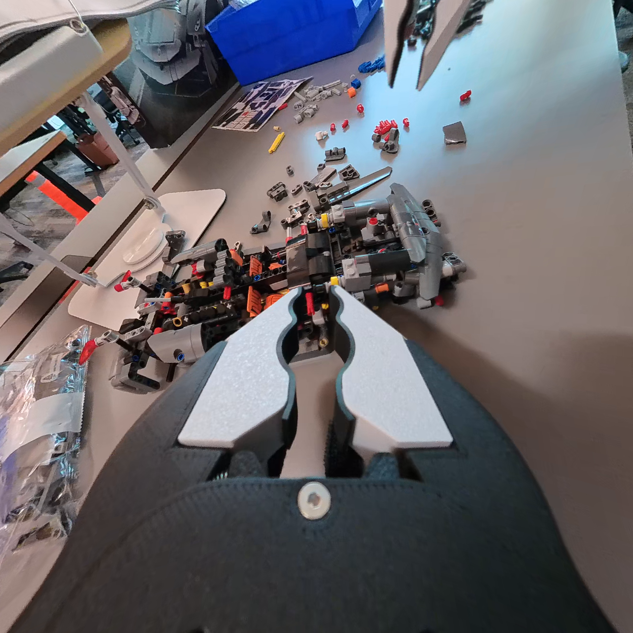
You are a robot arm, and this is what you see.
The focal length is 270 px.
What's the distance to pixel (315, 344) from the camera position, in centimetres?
Roughly 18.8 cm from the viewpoint.
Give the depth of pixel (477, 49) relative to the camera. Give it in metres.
Depth: 0.325 m.
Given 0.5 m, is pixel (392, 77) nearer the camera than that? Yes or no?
yes
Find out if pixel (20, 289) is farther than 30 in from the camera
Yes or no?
no
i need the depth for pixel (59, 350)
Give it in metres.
0.281 m, roughly.
